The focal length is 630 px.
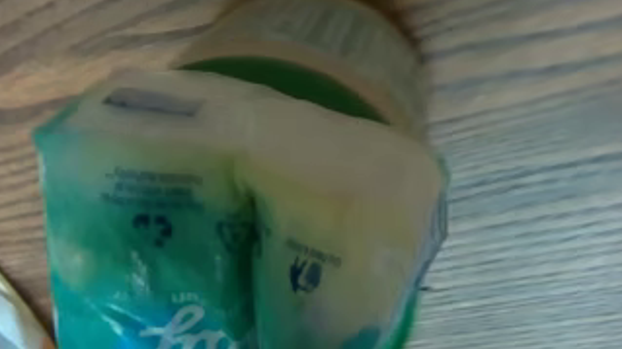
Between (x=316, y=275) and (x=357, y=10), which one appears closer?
(x=316, y=275)

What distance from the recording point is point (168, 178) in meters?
0.08

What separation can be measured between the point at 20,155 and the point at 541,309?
176mm

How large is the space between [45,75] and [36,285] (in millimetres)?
87

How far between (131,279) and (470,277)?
5.54 inches

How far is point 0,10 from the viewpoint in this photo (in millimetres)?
185

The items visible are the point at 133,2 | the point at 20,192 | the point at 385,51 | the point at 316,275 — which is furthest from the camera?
the point at 20,192

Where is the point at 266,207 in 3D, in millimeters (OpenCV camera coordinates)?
(-6, 4, 79)

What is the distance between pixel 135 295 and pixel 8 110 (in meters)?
0.14

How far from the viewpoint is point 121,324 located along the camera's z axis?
8.5 centimetres

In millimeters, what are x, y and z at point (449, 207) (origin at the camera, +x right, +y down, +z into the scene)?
(42, 10, 190)

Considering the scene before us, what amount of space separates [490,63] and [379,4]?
33mm

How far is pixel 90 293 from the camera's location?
84mm

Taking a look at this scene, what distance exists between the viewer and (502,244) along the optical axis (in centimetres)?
19.3

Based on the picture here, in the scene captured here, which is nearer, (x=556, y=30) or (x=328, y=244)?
(x=328, y=244)

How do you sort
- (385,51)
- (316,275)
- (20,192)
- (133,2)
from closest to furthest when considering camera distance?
1. (316,275)
2. (385,51)
3. (133,2)
4. (20,192)

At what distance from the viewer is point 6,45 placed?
0.19 metres

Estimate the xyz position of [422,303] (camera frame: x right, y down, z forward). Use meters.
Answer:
(0.037, 0.042, 0.208)

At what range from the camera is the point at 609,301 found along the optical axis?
19.5cm

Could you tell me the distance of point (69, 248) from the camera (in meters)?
0.08

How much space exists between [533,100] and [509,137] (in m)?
0.01

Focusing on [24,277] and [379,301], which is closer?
[379,301]

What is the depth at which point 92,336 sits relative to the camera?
0.09m
